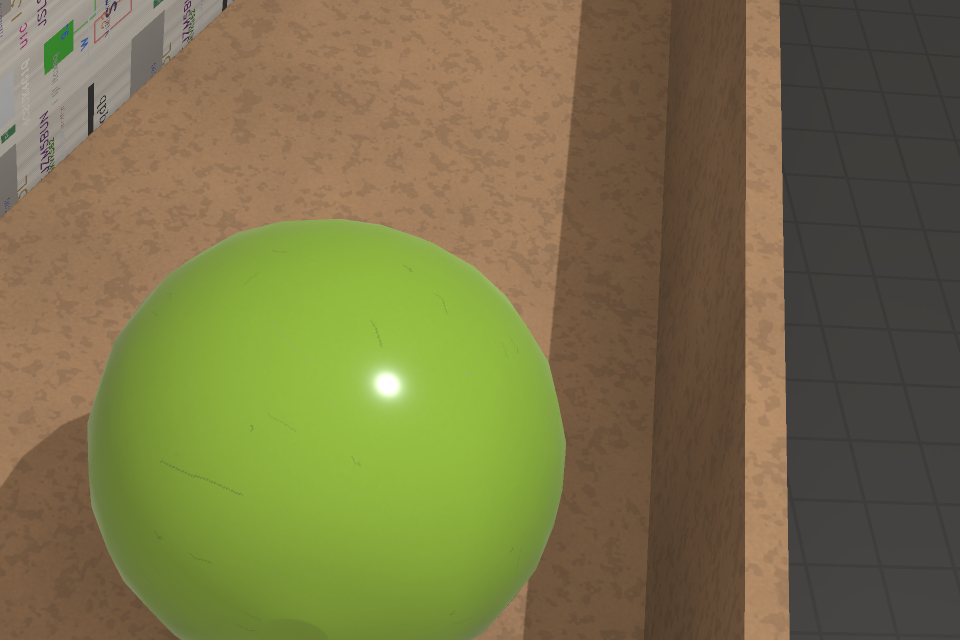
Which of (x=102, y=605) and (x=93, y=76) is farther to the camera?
(x=93, y=76)

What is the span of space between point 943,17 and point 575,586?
21.7 cm

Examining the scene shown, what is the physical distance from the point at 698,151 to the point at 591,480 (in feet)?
0.240

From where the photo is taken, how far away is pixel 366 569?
28.6cm

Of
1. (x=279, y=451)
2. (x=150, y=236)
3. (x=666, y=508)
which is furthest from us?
(x=150, y=236)

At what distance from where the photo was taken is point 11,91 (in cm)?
37.4

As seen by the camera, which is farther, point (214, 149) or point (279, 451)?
point (214, 149)

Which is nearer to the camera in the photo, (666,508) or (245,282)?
(245,282)

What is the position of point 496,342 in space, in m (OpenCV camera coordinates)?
(0.003, 0.004, 0.299)

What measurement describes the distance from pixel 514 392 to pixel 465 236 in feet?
0.393

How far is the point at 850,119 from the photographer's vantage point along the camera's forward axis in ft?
1.524

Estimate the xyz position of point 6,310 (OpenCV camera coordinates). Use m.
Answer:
(-0.096, -0.002, 0.380)

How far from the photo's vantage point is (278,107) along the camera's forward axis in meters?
0.431

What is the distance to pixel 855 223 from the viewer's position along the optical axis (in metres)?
0.441

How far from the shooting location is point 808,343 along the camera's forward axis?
16.29 inches

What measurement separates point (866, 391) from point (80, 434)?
167 millimetres

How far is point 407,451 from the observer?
11.16 inches

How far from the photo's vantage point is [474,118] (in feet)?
1.439

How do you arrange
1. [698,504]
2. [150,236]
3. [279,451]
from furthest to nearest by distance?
1. [150,236]
2. [698,504]
3. [279,451]

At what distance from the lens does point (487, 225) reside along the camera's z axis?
41.7 cm

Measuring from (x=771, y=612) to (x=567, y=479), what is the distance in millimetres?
104

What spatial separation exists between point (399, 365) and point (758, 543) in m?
0.060

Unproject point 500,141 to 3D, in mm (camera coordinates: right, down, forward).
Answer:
(5, -41, 435)
